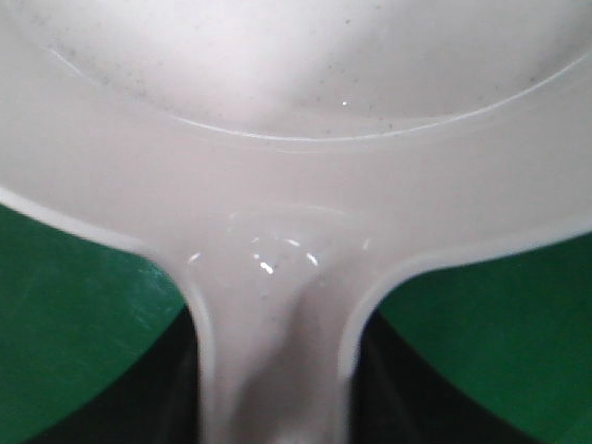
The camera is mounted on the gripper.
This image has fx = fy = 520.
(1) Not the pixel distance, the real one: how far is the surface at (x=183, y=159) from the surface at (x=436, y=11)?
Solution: 7.3 centimeters
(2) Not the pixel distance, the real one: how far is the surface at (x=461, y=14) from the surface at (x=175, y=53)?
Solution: 7.7 centimeters
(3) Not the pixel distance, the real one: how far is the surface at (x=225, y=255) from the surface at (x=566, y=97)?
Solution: 8.2 centimeters
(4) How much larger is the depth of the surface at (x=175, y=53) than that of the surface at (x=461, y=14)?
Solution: 2.6 centimeters
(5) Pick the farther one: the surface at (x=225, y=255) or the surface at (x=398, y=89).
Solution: the surface at (x=398, y=89)
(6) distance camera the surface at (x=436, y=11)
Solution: 12.1 centimeters
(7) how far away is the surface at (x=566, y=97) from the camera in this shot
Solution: 11.6 centimeters
